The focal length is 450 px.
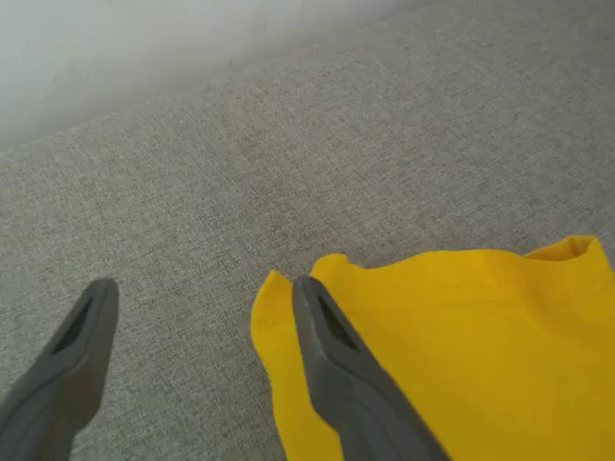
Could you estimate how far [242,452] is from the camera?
14.6 cm

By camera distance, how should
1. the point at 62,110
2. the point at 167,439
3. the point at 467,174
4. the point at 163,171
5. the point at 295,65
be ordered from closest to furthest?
the point at 167,439, the point at 163,171, the point at 467,174, the point at 295,65, the point at 62,110

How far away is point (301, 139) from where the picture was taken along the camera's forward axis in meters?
0.23

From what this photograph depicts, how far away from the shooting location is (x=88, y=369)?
0.08 m

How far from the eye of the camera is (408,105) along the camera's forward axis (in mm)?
251

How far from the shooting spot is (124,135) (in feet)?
0.70

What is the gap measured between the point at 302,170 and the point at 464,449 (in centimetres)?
12.7

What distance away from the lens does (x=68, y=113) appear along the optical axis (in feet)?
1.03

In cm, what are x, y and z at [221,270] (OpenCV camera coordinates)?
(-3.5, 1.6, 18.0)

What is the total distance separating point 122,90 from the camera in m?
0.32

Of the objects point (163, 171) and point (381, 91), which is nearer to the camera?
point (163, 171)

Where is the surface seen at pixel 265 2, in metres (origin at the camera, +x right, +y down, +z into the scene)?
(-0.031, -0.168, 0.327)

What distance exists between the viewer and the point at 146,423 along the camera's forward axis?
0.14 m

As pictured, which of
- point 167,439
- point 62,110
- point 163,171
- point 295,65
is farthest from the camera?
point 62,110

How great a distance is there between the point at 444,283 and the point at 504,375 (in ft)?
0.12

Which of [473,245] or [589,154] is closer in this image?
[473,245]

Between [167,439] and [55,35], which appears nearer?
[167,439]

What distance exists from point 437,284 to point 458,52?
0.557 feet

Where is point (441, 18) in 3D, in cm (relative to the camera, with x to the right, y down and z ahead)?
(8.5, -13.7, 30.8)

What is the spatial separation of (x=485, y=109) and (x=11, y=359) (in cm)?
25.5

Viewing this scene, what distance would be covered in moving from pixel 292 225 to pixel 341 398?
0.12m

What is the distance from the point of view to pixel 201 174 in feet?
0.67

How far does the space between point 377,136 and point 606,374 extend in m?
0.13
